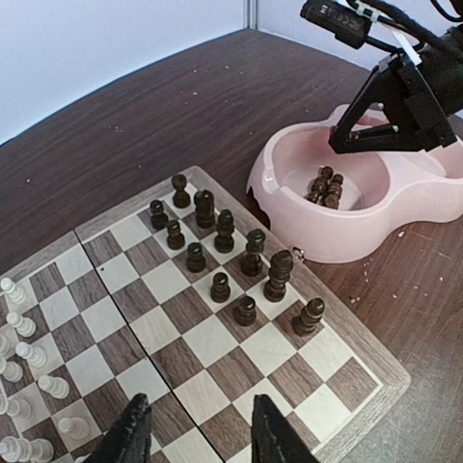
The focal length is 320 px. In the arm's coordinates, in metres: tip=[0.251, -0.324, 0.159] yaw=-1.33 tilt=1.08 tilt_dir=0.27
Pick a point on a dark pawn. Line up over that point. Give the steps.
Dark pawn: at (221, 289)
Where the gripper would land: (213, 432)
Gap right in the image ≈ 0.008 m
Gap up in the image ≈ 0.098 m
Image right, in the arm's axes = (cos(yaw), sin(yaw)) = (cos(-1.33), sin(-1.33)) = (0.238, -0.971)
Image up, in the arm's axes = (-sin(yaw), cos(yaw)) = (0.971, 0.238)
Move = gap right · image right + gap up · image up = 0.008 · (0.238, -0.971) + 0.098 · (0.971, 0.238) = (0.097, 0.016) m
Target = tip + move = (0.251, -0.324) + (0.097, 0.016) = (0.348, -0.308) m
Length of the move = √(0.097² + 0.016²) = 0.098 m
Lined up before moving (within 0.02 m)? 0.098 ≥ 0.02, so no
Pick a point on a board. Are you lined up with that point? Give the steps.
Board: at (130, 323)
Where the gripper would land: (213, 432)
Gap right in the image ≈ -0.062 m
Gap up in the image ≈ 0.079 m
Image right, in the arm's axes = (cos(yaw), sin(yaw)) = (cos(-1.33), sin(-1.33)) = (0.238, -0.971)
Image up, in the arm's axes = (-sin(yaw), cos(yaw)) = (0.971, 0.238)
Move = gap right · image right + gap up · image up = -0.062 · (0.238, -0.971) + 0.079 · (0.971, 0.238) = (0.062, 0.079) m
Target = tip + move = (0.251, -0.324) + (0.062, 0.079) = (0.313, -0.245) m
Length of the move = √(0.062² + 0.079²) = 0.100 m
Lined up (within 0.02 m)? 0.100 ≥ 0.02, so no
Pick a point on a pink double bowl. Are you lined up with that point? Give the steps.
Pink double bowl: at (393, 190)
Where the gripper would land: (213, 432)
Gap right in the image ≈ 0.174 m
Gap up in the image ≈ 0.186 m
Image right, in the arm's axes = (cos(yaw), sin(yaw)) = (cos(-1.33), sin(-1.33)) = (0.238, -0.971)
Image up, in the arm's axes = (-sin(yaw), cos(yaw)) = (0.971, 0.238)
Move = gap right · image right + gap up · image up = 0.174 · (0.238, -0.971) + 0.186 · (0.971, 0.238) = (0.222, -0.125) m
Target = tip + move = (0.251, -0.324) + (0.222, -0.125) = (0.473, -0.449) m
Length of the move = √(0.222² + (-0.125)²) = 0.255 m
Lined up (within 0.02 m)? 0.255 ≥ 0.02, so no
